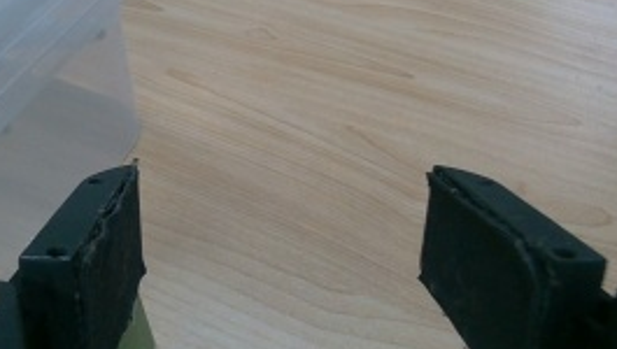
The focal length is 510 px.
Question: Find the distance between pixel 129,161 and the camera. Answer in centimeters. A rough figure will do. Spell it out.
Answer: Twenty-seven centimetres

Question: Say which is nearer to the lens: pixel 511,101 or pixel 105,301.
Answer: Pixel 105,301

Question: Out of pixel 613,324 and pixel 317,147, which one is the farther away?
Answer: Pixel 317,147

